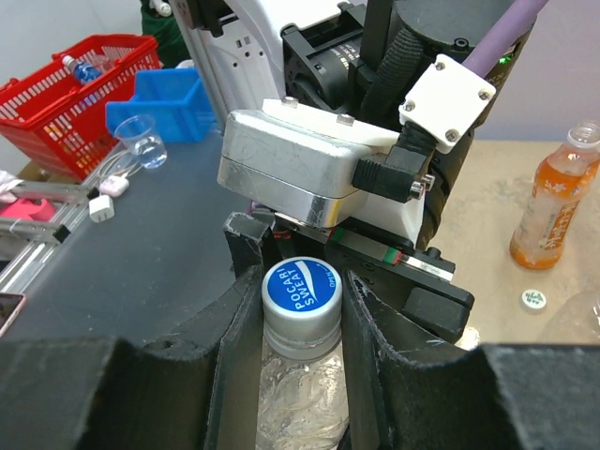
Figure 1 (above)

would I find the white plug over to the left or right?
left
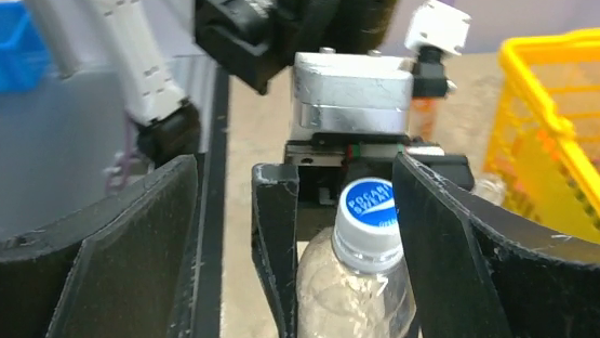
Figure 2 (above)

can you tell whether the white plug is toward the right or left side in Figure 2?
right
